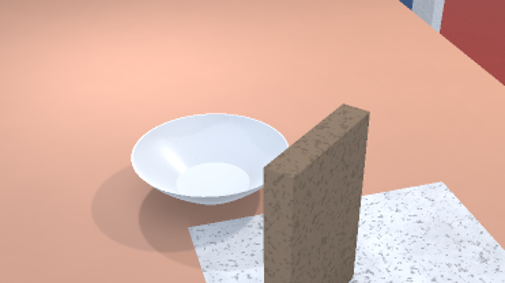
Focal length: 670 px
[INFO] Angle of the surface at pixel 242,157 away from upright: 51 degrees
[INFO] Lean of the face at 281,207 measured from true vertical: 0 degrees
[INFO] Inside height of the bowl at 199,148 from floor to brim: 0.039 m
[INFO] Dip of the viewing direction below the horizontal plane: 31 degrees
